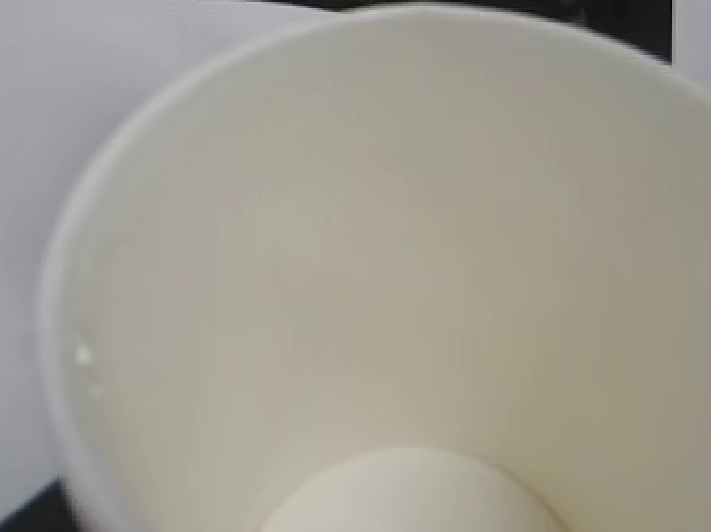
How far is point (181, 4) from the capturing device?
39.6 cm

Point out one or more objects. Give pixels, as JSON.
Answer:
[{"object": "cup", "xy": [437, 353]}]

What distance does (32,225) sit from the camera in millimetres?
304

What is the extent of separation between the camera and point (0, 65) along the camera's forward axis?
0.368 m

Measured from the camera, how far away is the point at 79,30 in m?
0.384

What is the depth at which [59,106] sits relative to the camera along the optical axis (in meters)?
0.349

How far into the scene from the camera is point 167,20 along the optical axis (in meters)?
0.389
